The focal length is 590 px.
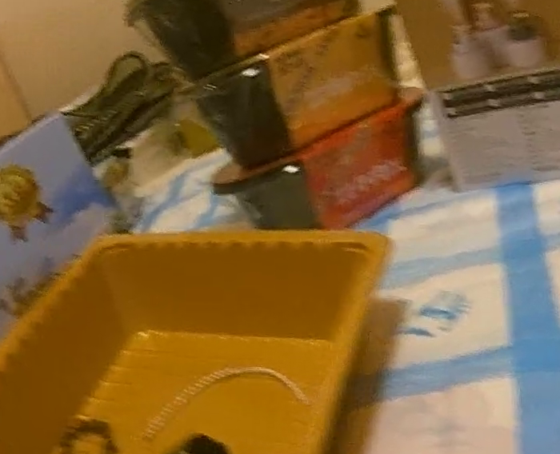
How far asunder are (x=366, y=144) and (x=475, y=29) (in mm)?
135

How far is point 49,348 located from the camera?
0.351 metres

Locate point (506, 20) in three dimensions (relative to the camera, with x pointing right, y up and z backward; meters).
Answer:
(0.154, 0.158, -0.399)

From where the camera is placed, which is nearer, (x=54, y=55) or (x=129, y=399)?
(x=129, y=399)

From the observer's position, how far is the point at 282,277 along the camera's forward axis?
370 mm

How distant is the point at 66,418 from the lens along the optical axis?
0.350 m

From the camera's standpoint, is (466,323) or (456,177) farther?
(456,177)

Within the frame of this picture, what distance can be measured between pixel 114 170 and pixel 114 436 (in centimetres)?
57.8

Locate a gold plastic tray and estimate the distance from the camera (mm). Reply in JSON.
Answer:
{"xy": [225, 267], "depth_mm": 384}

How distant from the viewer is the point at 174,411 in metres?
0.344

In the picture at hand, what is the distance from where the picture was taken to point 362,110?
50.2 centimetres

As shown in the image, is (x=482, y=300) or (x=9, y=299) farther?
(x=9, y=299)

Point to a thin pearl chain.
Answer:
[243,372]

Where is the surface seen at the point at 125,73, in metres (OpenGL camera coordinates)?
(-0.366, 0.363, -1.330)

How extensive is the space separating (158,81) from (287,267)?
3.211 ft

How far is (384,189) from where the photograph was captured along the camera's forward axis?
523 millimetres

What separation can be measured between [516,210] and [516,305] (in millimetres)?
119

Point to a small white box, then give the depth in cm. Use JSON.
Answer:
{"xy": [513, 67], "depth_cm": 41.4}

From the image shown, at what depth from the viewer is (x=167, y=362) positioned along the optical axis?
0.385 meters

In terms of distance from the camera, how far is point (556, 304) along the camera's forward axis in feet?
0.997
